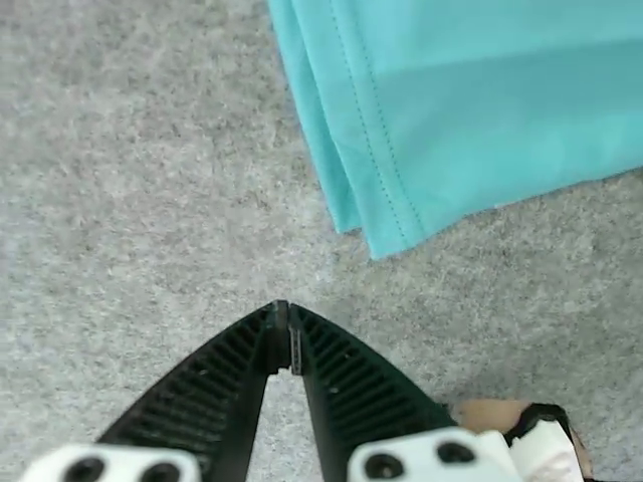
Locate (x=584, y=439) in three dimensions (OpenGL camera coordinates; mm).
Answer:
(136, -100, -228)

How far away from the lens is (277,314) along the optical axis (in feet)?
0.405

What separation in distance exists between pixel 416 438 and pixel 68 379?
0.180 m

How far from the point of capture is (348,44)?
0.136 m

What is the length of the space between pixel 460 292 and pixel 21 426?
0.690ft

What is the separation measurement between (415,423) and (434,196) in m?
0.088

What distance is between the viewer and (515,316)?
0.635 feet

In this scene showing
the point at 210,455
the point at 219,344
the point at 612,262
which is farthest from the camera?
the point at 612,262

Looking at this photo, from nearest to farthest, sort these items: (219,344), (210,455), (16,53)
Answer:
(210,455), (219,344), (16,53)

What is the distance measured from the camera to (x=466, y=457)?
0.076 meters

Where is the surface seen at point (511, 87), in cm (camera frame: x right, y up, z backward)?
(6.4, 4.8, -14.7)

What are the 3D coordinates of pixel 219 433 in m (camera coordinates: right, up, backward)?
(-0.017, -0.035, -0.082)

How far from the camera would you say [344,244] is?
177mm

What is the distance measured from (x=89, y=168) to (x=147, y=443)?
0.114 meters

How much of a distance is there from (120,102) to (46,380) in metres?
0.131

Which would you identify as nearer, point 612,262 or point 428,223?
point 428,223

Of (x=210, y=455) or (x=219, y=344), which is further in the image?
(x=219, y=344)

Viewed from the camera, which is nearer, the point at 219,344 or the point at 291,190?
the point at 219,344

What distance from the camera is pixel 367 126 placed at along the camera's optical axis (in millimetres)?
145

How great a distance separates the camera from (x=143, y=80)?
0.493ft

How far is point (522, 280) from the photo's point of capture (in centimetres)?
18.6

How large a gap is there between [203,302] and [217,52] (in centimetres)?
9.6

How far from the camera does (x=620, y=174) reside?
16.7 centimetres
